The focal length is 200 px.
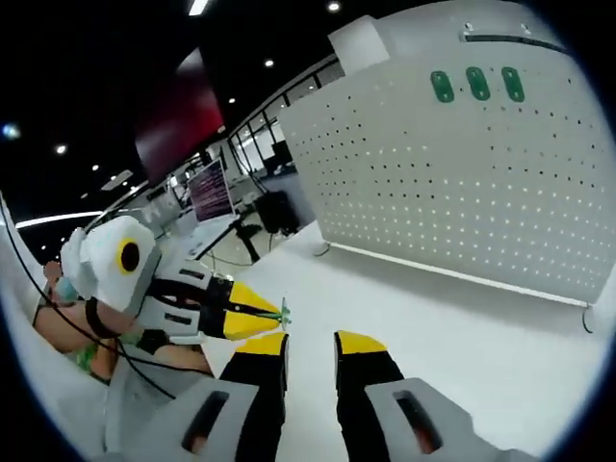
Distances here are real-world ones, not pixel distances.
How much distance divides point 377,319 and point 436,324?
10.0 cm

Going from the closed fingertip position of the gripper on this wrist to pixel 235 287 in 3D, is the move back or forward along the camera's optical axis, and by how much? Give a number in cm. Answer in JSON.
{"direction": "forward", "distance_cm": 3.9}

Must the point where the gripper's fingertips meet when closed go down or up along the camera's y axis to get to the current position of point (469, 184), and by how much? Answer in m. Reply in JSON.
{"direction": "up", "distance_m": 0.130}

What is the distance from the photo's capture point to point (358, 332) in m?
0.297

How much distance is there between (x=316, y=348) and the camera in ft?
0.969

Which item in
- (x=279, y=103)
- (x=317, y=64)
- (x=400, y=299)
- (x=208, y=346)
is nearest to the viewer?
(x=400, y=299)

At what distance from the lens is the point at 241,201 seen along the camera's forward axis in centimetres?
449.4

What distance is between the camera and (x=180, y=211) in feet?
14.650

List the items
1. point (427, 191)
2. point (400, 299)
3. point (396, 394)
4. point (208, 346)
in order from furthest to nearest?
1. point (208, 346)
2. point (400, 299)
3. point (427, 191)
4. point (396, 394)

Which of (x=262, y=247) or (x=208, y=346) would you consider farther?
(x=262, y=247)

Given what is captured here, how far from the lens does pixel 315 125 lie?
363 millimetres

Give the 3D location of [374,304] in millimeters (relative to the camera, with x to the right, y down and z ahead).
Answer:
(112, 118, 335)

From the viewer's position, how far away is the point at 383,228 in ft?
1.279

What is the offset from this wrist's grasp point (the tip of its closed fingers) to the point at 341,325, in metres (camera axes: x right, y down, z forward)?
(0.039, 0.094, 0.194)

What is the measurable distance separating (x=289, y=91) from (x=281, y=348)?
4864 mm

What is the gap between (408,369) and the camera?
209mm

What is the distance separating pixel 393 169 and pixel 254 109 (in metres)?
5.479

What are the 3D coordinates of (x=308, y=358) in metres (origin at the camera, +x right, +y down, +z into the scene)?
(-0.005, 0.191, 0.283)

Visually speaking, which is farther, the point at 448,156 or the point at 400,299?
the point at 400,299

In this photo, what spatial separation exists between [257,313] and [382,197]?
0.293 m

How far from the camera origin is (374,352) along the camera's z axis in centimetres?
7.8

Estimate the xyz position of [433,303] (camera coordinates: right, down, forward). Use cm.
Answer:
(20.3, 10.9, 28.3)

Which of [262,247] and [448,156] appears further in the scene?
[262,247]

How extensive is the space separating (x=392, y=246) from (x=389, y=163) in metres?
0.176

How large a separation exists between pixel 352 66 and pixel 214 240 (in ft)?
8.871

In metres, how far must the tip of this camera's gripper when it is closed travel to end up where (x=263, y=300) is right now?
0.065

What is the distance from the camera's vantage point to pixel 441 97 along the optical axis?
0.572ft
